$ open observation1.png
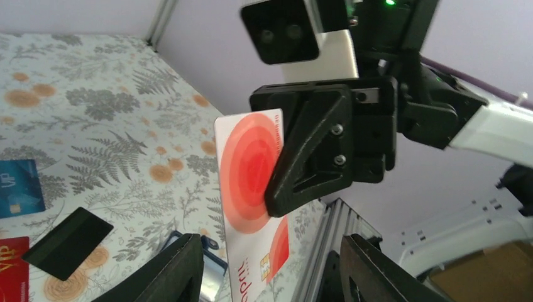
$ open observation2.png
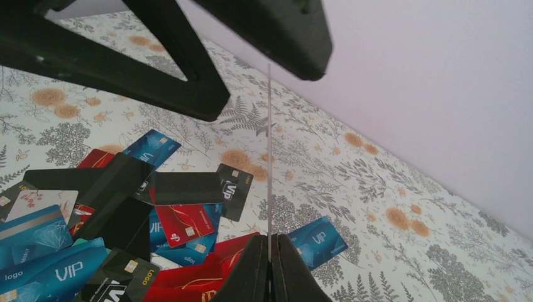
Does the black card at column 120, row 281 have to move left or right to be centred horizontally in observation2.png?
Right
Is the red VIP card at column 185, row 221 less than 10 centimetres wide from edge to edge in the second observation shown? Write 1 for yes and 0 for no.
1
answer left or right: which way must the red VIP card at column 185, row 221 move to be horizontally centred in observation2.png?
Right
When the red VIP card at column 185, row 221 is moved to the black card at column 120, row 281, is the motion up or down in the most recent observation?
Down
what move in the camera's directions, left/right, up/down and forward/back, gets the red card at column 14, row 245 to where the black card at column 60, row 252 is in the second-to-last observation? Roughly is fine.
Right: 4 centimetres, down: 1 centimetre, forward: 2 centimetres
